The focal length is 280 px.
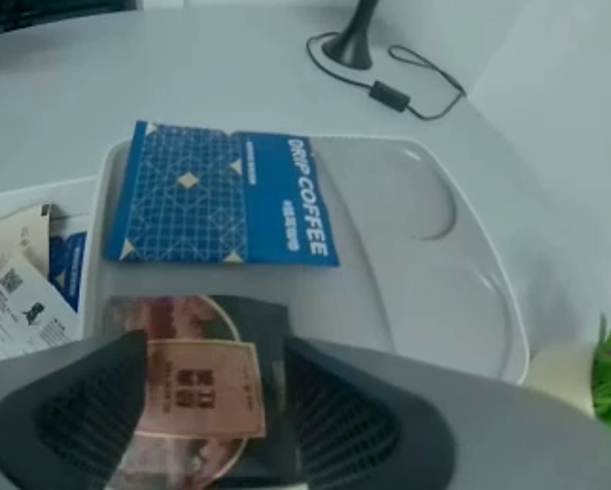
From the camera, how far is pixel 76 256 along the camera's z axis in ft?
0.49

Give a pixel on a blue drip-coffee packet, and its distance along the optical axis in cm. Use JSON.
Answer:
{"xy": [222, 197], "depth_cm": 14.9}

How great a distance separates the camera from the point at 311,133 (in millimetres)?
335

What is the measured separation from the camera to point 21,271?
0.375 feet

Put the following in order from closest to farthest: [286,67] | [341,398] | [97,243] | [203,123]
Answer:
[341,398] < [97,243] < [203,123] < [286,67]

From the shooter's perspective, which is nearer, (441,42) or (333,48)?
(333,48)

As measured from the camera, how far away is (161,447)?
9.6cm

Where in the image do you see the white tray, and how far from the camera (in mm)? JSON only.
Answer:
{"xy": [439, 258], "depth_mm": 186}

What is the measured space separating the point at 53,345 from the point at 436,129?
53.0 cm

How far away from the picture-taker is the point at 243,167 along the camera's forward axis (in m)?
0.16

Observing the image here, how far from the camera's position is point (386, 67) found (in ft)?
1.63

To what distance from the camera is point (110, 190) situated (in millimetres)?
130

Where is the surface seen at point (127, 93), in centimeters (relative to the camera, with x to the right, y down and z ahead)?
(-21.2, -18.8, 27.2)

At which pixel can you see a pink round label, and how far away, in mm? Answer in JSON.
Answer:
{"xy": [190, 360], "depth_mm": 107}

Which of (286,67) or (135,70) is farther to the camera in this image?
(286,67)

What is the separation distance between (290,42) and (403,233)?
0.44 metres

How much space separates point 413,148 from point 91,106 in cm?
34.9

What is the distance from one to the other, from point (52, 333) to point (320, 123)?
1.152ft

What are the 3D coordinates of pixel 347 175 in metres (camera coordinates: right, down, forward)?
(0.029, -0.047, 0.195)

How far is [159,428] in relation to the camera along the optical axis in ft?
0.34
